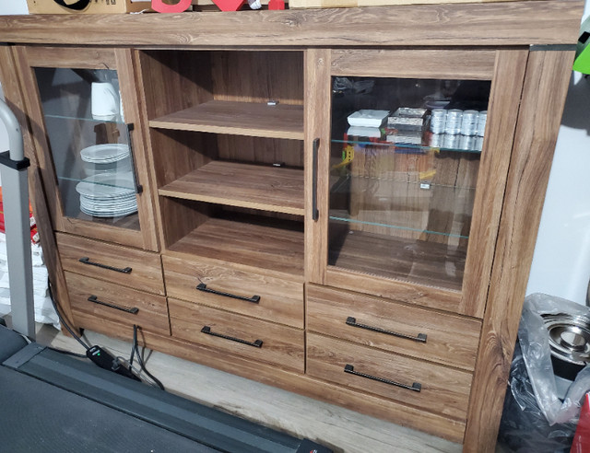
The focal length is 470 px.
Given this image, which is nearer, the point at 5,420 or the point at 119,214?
the point at 5,420

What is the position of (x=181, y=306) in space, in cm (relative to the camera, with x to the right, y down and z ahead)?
(-45, 32, 188)

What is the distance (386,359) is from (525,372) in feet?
1.51

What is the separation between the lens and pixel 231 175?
184cm

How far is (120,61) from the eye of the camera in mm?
1515

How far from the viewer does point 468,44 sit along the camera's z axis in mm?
1116

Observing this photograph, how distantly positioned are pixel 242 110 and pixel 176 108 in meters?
0.24

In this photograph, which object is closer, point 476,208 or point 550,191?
point 476,208

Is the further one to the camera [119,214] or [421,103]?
[119,214]

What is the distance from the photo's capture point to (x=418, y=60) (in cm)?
118

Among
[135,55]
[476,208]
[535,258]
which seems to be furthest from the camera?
[535,258]

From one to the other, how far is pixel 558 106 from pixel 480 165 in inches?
8.7

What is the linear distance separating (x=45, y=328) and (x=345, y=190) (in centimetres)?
167

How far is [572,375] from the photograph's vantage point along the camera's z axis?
1498 mm

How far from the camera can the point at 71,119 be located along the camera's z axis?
6.14 feet

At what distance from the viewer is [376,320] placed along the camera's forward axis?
5.03 feet

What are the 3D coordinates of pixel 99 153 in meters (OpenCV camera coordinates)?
(-0.79, -0.30, 1.91)

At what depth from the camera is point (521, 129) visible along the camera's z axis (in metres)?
1.14

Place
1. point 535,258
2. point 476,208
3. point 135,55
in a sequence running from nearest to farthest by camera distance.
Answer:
point 476,208 < point 135,55 < point 535,258

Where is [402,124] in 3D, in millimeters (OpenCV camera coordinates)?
(316, -300, 1387)

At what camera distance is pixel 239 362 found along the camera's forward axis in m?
1.86

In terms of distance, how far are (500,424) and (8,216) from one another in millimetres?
1861

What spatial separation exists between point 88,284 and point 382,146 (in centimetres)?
140
